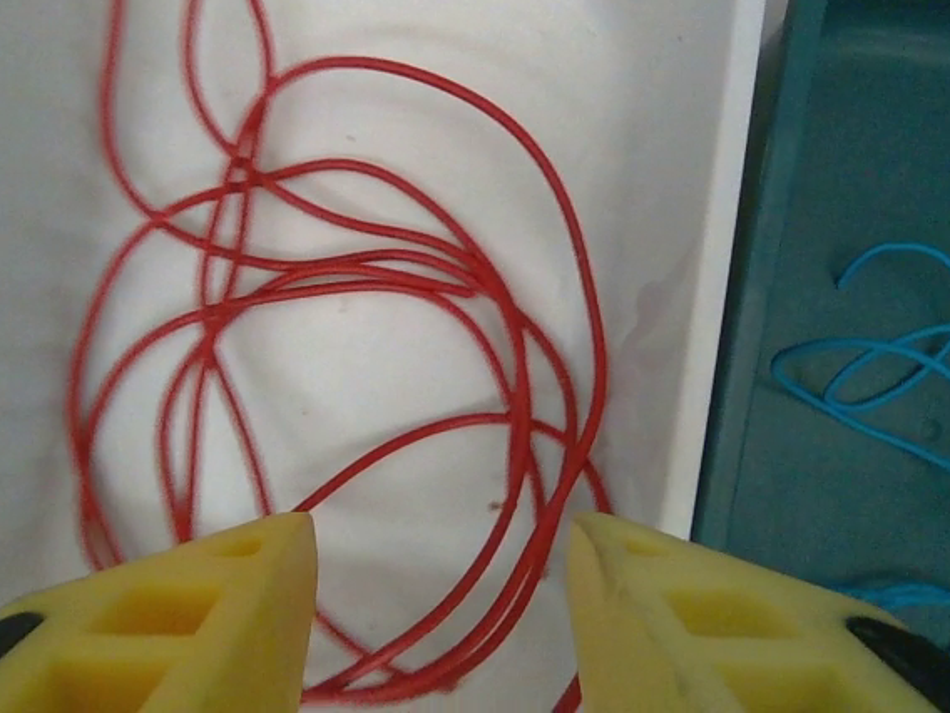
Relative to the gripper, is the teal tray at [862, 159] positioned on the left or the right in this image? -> Right.
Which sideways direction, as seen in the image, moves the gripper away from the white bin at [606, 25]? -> Left.
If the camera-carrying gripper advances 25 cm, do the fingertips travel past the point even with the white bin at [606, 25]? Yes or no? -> Yes.
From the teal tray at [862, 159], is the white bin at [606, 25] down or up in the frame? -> Up.
